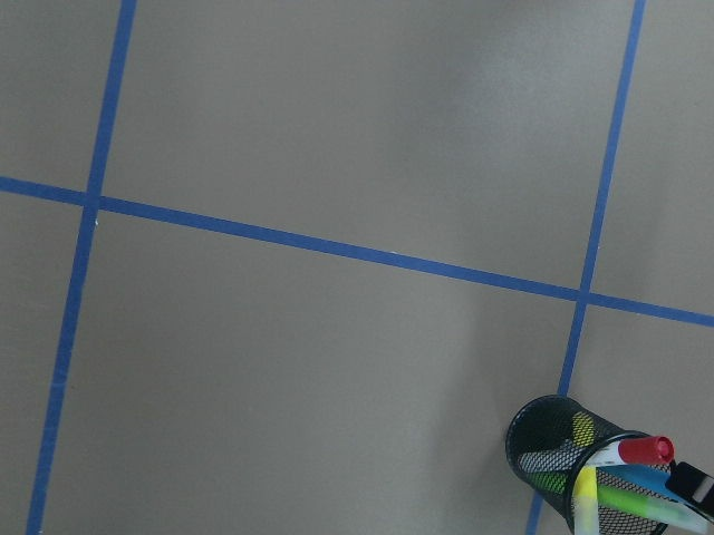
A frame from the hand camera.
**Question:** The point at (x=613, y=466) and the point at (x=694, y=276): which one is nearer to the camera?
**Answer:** the point at (x=613, y=466)

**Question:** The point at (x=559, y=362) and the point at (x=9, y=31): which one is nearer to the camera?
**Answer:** the point at (x=9, y=31)

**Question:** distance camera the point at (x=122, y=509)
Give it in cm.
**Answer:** about 39.2 centimeters

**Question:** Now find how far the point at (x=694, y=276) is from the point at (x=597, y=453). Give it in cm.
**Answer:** about 20.7 centimeters

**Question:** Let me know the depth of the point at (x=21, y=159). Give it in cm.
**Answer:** about 36.4 centimeters

